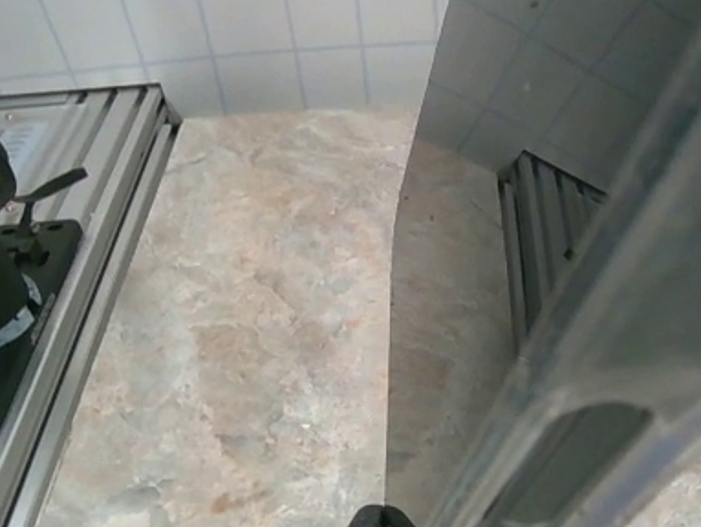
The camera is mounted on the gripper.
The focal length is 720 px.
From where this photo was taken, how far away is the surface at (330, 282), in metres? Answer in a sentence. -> The surface at (330, 282) lies at roughly 0.491 m from the camera.
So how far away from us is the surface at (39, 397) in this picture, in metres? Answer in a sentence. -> Looking through the camera, the surface at (39, 397) is about 0.454 m away.
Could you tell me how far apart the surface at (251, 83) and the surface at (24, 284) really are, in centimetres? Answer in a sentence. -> A straight line from the surface at (251, 83) to the surface at (24, 284) would be 32.1 cm long.
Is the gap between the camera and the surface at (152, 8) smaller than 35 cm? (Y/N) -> N
